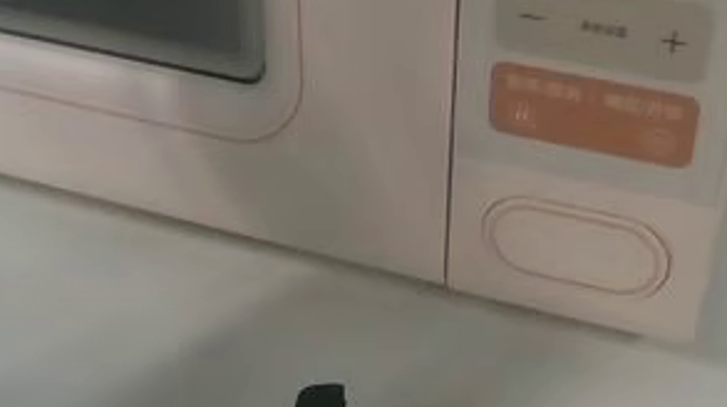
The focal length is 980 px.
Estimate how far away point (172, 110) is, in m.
0.324
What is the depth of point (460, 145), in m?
0.293
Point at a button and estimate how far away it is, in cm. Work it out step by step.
Position in the image: (554, 241)
Endpoints: (485, 227), (667, 266)
Apparent span = √((667 - 485)² + (266 - 227)²) = 186 px
True span ≈ 5.7 cm
Distance from the camera = focal length · true span / apparent span = 980 · 5.7 / 186 = 30.0 cm
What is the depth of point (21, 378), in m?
0.292
